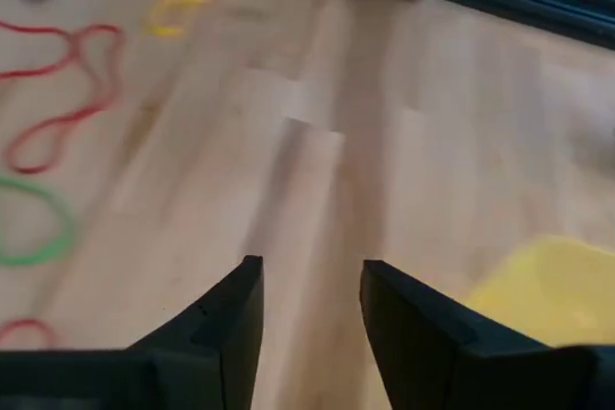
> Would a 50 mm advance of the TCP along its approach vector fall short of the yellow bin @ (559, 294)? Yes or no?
yes
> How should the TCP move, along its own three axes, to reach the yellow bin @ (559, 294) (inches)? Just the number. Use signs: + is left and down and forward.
[-5.9, 2.7, 3.4]
